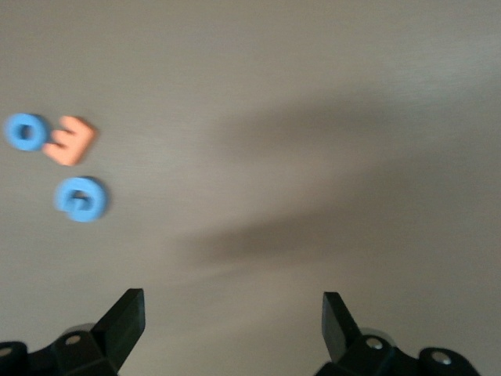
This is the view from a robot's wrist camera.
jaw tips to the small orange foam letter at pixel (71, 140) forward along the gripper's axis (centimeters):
5.2
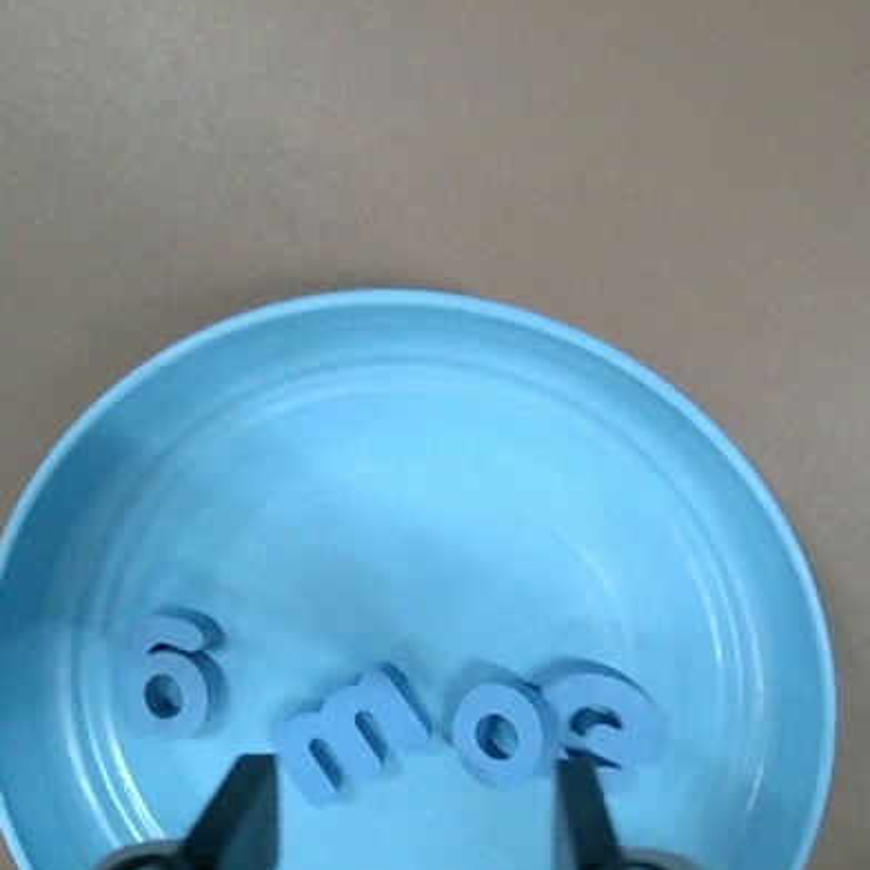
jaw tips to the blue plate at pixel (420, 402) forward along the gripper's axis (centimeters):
3.9
